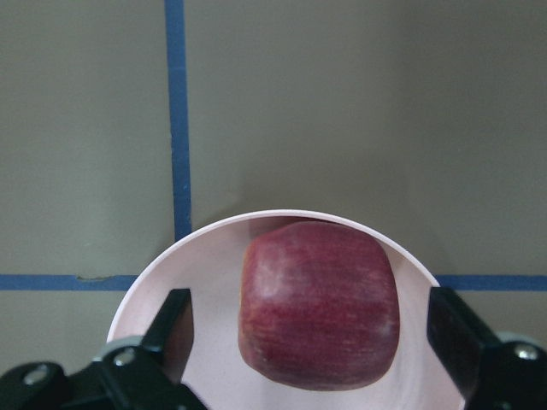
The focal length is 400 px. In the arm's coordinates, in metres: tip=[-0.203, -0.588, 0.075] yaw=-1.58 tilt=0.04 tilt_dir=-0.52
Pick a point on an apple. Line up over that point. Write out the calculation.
Apple: pixel (319, 303)
Spot straight below the gripper: (309, 300)
Error right in the image: about 0.003 m
Error up in the image: about 0.000 m
Image right, in the arm's axes = (cos(yaw), sin(yaw)) = (cos(-1.58), sin(-1.58)) = (-0.009, -1.000)
Image up, in the arm's axes = (-sin(yaw), cos(yaw)) = (1.000, -0.009)
Move = error right * image right + error up * image up = 0.003 * (-0.009, -1.000) + 0.000 * (1.000, -0.009) = (0.000, -0.003) m
New position = tip + move = (-0.203, -0.588) + (0.000, -0.003) = (-0.203, -0.591) m
Distance to move = sqrt(0.000^2 + (-0.003)^2) = 0.003 m
Lined up before moving (within 0.02 m)? 0.003 < 0.02, so yes
